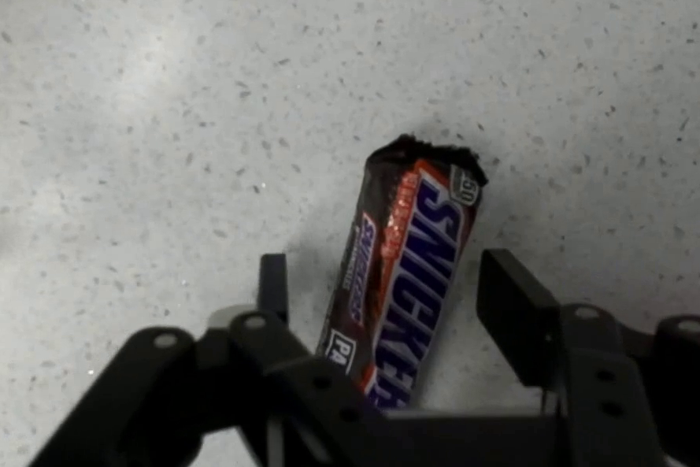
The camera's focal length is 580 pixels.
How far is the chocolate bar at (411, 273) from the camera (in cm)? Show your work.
Physical size: about 3.0 cm
Edge pixels: (343, 253), (450, 286)
Size in the image = sqrt((450 - 343)^2 + (286 - 253)^2) = 112 px
Depth = focal length * physical size / size in the image = 580 * 3.0 / 112 = 15.5 cm
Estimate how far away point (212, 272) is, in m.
0.182
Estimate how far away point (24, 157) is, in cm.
17.6
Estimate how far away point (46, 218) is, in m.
0.178
